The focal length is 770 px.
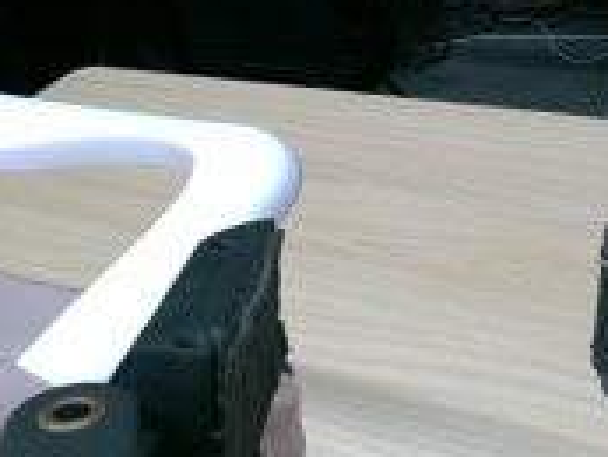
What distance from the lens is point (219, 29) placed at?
184.4 centimetres

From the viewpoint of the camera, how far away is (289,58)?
5.990 feet

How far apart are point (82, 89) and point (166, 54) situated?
46.93 inches

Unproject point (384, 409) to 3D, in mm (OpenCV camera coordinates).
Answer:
(39, 86, 358)

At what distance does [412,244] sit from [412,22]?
5.144ft

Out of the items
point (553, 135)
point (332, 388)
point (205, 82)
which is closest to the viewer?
point (332, 388)

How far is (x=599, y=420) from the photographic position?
32.9 centimetres

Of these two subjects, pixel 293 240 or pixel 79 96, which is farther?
pixel 79 96

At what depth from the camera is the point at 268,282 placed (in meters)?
0.09

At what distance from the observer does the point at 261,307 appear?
0.274 feet

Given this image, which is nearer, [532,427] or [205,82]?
[532,427]

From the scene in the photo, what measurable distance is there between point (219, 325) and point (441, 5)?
7.396 ft

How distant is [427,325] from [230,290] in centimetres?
32.5

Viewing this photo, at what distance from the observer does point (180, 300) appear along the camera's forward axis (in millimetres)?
80

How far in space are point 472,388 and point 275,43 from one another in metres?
1.55

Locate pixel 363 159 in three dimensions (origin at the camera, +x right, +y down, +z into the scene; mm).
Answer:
(43, -48, 530)

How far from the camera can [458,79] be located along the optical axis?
1845mm

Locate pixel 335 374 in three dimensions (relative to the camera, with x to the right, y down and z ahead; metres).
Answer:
(0.017, 0.073, 0.381)

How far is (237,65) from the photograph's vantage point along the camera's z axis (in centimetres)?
188.9

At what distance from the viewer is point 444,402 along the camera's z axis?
35.5 cm

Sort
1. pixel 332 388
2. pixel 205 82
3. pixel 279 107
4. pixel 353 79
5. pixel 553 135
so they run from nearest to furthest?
pixel 332 388, pixel 553 135, pixel 279 107, pixel 205 82, pixel 353 79

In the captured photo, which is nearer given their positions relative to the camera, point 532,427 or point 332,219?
point 532,427

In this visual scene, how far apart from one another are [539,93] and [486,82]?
139 mm
